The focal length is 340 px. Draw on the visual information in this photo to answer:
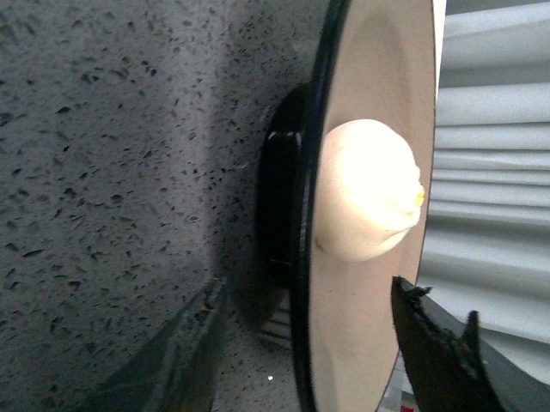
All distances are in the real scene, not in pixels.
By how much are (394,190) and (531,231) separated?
0.549 meters

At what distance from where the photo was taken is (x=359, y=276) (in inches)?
8.21

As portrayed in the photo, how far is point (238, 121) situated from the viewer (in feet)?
0.423

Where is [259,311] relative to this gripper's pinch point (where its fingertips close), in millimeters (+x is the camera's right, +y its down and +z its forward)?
(-15, 24, 56)

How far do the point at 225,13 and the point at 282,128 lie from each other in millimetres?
50

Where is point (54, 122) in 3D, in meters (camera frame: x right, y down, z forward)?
(-0.048, -0.019, 0.074)

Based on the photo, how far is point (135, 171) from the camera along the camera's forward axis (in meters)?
0.093

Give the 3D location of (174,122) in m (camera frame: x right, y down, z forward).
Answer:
(-0.030, -0.026, 0.102)

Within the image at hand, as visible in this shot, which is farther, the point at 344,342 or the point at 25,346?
the point at 344,342

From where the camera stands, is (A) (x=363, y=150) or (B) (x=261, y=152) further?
(B) (x=261, y=152)

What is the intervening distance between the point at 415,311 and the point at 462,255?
0.565 meters

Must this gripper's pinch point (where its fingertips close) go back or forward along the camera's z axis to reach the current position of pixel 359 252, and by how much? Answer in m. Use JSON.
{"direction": "forward", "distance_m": 0.029}

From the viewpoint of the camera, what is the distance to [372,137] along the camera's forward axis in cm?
12.5

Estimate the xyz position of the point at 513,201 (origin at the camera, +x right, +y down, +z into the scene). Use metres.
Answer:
(0.364, -0.014, 0.519)

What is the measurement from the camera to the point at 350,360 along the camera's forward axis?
161 millimetres

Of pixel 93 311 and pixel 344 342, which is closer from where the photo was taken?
pixel 93 311

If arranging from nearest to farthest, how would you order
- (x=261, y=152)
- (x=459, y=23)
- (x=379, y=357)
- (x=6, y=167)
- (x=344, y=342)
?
(x=6, y=167)
(x=261, y=152)
(x=344, y=342)
(x=379, y=357)
(x=459, y=23)

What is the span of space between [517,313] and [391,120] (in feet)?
1.678

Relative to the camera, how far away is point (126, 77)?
0.287 feet

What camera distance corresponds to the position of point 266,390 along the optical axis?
0.560ft

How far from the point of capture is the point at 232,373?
143mm

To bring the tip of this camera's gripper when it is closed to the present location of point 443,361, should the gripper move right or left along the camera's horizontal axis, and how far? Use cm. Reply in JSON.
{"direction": "right", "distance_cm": 2.9}

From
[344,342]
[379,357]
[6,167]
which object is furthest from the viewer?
[379,357]

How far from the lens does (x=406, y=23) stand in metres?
0.167

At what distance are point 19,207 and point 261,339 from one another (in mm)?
120

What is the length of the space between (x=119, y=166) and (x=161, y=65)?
1.26 inches

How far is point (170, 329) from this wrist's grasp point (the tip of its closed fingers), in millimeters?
41
